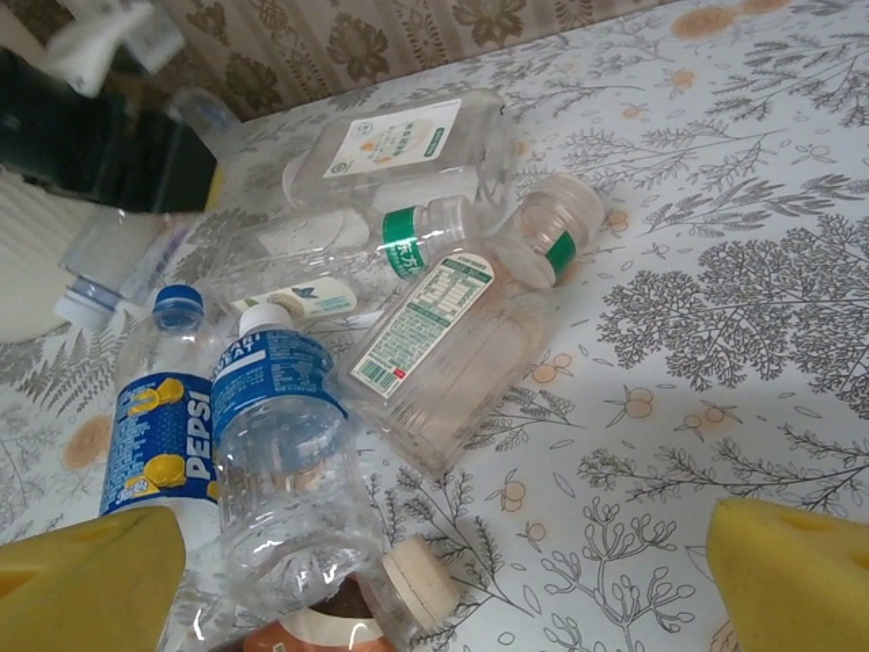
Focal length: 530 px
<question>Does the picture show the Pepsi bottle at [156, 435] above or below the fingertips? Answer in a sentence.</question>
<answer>In the picture, the Pepsi bottle at [156, 435] is above the fingertips.</answer>
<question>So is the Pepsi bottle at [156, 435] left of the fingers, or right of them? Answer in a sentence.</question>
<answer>Measured against the claw, the Pepsi bottle at [156, 435] lies left.</answer>
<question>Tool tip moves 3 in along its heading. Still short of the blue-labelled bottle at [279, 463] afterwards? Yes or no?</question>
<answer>yes</answer>
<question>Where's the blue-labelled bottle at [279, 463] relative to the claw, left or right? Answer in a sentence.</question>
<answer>Compared with the jaws, the blue-labelled bottle at [279, 463] is off to the left.</answer>
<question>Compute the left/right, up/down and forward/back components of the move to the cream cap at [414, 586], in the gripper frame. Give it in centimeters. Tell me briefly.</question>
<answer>Move 0.9 cm left, 9.8 cm down and 6.7 cm forward.</answer>
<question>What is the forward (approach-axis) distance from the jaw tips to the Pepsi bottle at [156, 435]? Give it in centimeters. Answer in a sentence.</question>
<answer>Along where the gripper points, the separation between its tips and the Pepsi bottle at [156, 435] is 14.3 cm.</answer>
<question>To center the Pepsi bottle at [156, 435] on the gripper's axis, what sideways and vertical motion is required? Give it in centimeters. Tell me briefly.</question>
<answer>Move 13.8 cm left and 8.6 cm down.</answer>
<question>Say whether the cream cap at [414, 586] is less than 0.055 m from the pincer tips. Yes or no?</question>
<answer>no</answer>
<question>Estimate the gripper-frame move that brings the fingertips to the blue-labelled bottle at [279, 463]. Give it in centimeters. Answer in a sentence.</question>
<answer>Move the gripper 6.6 cm left, 7.1 cm down and 10.3 cm forward.</answer>
